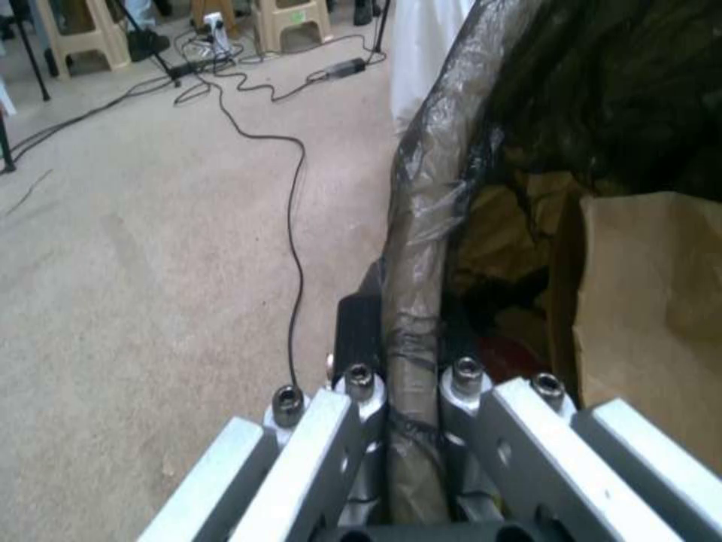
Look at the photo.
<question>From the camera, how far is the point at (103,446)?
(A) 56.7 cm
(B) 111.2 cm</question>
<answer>A</answer>
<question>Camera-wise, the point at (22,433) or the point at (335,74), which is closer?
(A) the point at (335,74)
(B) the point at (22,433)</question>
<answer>B</answer>
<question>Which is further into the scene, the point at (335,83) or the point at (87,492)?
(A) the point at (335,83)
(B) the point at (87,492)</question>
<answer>A</answer>
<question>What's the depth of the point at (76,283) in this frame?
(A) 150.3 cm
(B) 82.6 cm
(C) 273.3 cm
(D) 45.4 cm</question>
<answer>B</answer>
